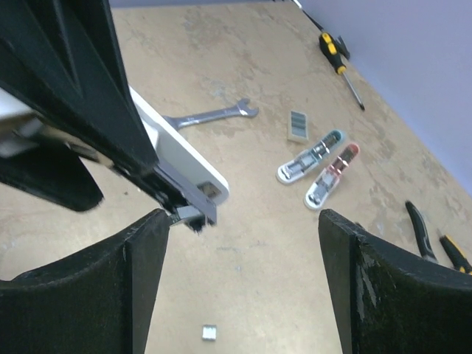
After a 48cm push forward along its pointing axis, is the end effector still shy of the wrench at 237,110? no
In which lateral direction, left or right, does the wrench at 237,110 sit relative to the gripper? left
